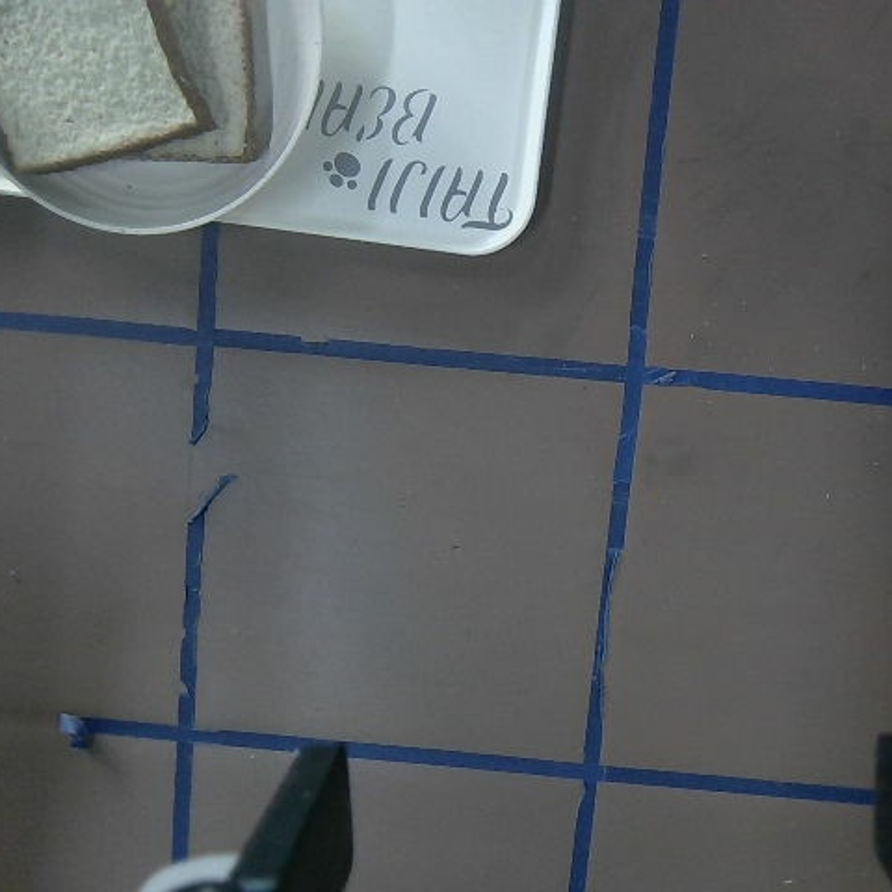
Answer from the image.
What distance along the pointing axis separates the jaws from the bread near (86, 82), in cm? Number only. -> 30.0
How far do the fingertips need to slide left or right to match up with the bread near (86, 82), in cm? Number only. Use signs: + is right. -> -24.4
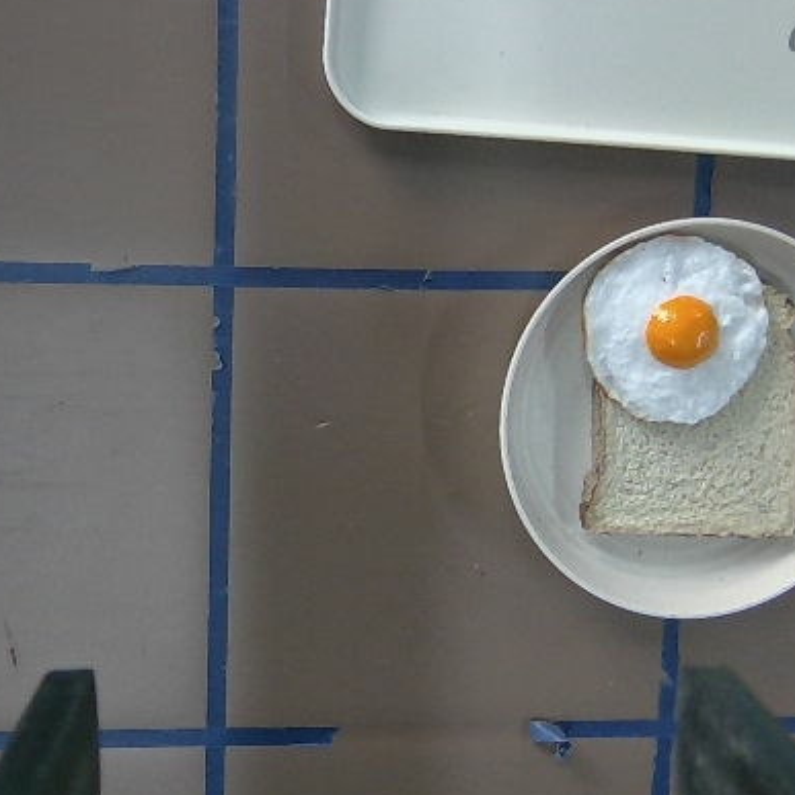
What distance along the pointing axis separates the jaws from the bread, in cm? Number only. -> 31.4
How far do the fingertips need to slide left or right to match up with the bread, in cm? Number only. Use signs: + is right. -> 19.1
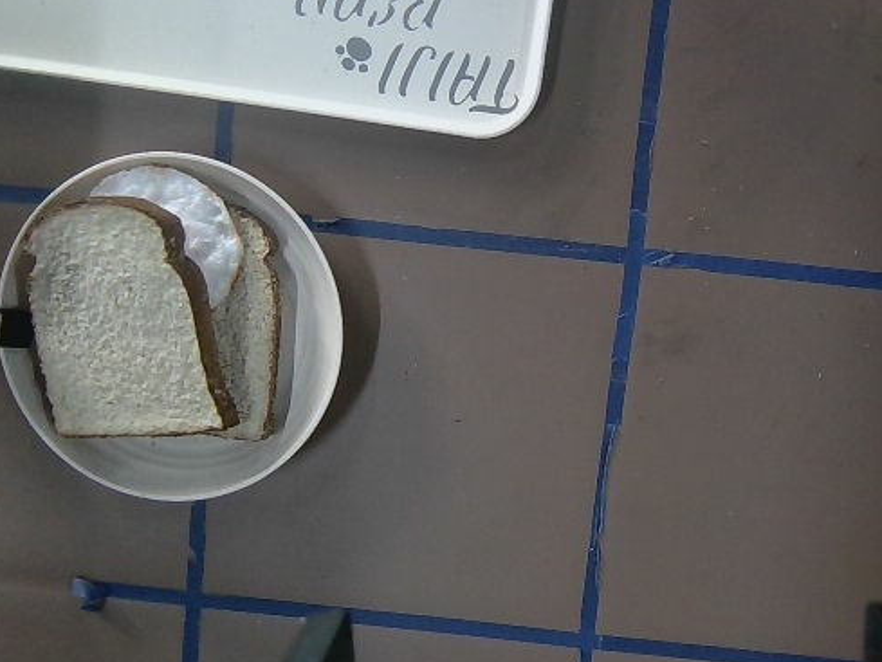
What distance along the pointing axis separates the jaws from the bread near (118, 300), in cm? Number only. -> 30.2
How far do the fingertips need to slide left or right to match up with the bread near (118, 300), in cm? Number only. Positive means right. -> -24.3
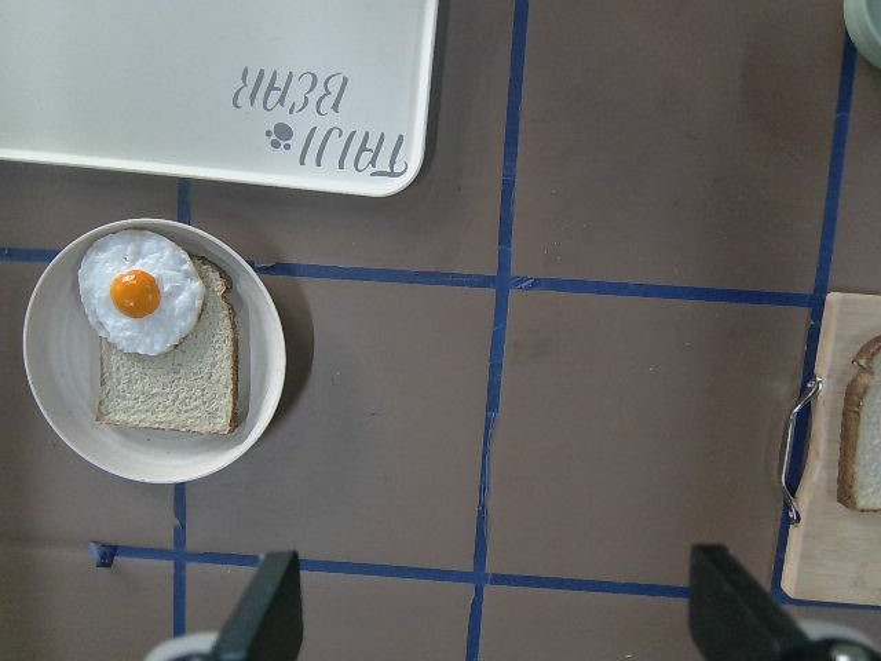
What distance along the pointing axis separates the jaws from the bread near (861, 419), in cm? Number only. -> 29.7
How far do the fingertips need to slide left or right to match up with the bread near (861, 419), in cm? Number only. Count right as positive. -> 28.7
